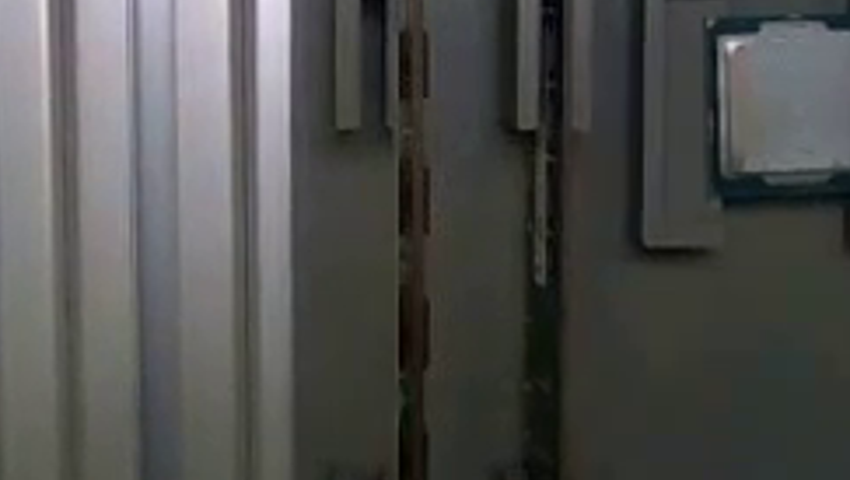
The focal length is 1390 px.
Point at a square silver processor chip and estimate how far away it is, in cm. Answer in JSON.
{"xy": [795, 78], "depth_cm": 28.4}
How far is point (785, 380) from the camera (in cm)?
29.9
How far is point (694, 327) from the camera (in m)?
0.299
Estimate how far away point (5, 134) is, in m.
0.302
